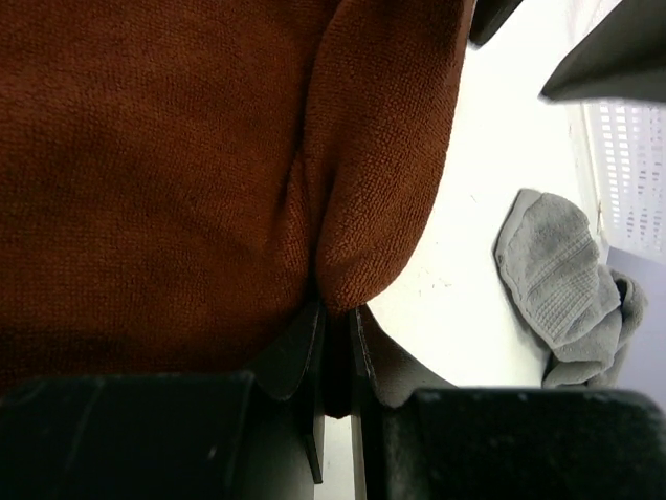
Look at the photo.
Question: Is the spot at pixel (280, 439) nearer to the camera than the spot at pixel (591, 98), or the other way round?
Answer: The spot at pixel (280, 439)

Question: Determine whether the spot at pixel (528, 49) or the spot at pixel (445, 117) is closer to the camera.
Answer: The spot at pixel (445, 117)

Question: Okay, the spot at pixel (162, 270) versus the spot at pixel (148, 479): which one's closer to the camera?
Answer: The spot at pixel (148, 479)

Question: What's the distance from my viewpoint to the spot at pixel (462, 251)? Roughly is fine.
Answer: 253 mm

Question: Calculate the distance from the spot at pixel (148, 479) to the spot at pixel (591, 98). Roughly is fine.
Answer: 126 mm

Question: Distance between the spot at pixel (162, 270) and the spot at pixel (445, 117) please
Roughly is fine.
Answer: 99 mm

